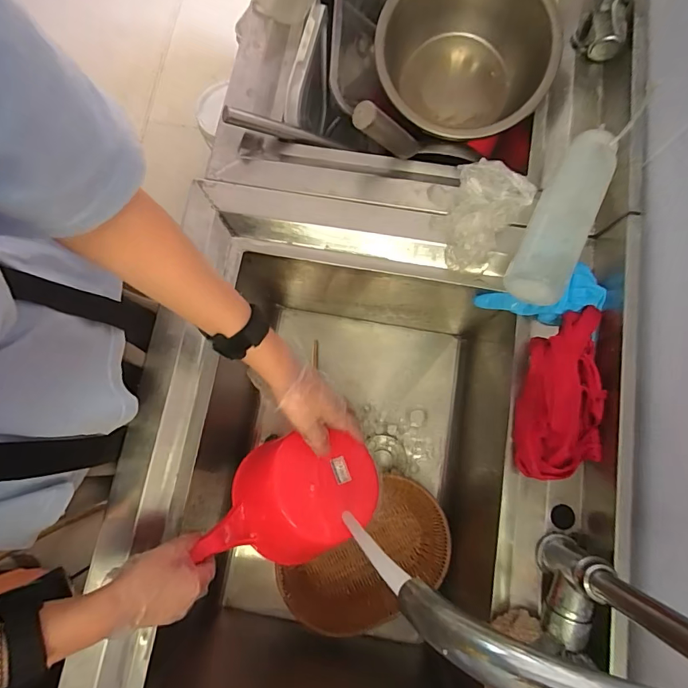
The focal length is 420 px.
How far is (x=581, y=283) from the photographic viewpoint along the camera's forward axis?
1.642 ft

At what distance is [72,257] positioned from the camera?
0.407m

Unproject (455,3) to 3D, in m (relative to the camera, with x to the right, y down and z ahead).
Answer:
(0.168, -0.514, 0.639)

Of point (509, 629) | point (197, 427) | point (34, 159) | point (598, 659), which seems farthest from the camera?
point (197, 427)

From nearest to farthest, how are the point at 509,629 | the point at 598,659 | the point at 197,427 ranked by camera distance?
the point at 598,659
the point at 509,629
the point at 197,427

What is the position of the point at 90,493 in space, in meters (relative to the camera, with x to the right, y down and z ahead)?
(-0.290, 0.172, 0.484)

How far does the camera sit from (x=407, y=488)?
0.697m

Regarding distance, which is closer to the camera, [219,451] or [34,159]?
[34,159]

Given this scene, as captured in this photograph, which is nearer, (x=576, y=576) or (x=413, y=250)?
(x=576, y=576)

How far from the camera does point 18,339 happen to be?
0.328m

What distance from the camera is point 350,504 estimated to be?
1.599 ft

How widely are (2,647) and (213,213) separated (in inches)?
18.73

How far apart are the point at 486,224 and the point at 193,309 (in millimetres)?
366

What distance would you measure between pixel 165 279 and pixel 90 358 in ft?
0.453

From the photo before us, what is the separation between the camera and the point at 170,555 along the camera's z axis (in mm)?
421

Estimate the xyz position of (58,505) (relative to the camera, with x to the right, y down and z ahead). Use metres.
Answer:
(-0.278, 0.157, 0.412)

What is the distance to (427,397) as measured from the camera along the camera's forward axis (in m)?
0.774

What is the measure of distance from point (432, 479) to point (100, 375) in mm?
560

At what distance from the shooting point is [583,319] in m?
0.494

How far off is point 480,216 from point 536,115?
0.775ft

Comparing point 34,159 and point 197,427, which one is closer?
point 34,159

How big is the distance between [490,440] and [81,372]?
24.02 inches

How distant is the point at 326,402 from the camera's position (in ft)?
1.579
